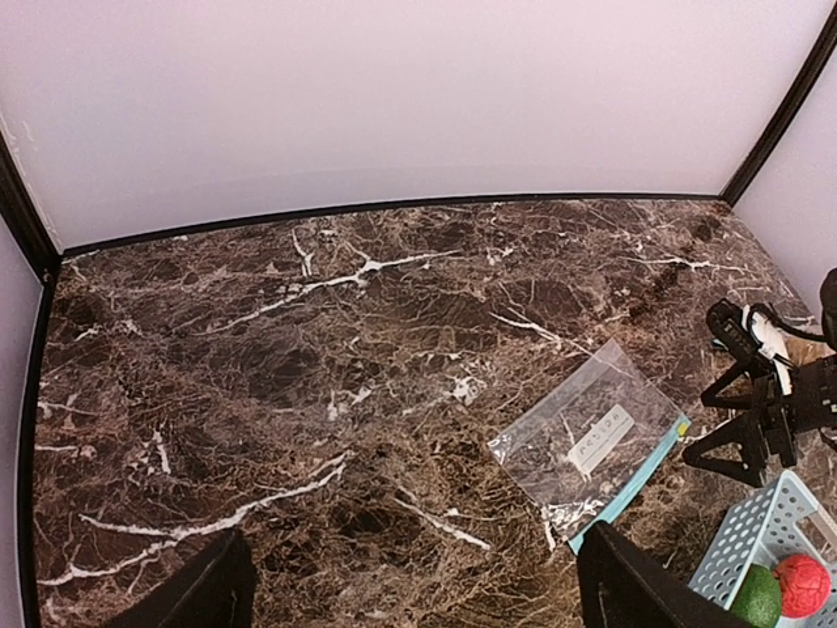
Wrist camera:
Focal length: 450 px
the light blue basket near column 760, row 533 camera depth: 25.4 centimeters.
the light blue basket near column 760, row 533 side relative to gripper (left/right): Right.
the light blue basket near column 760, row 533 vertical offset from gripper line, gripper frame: Down: 17.7 centimeters.
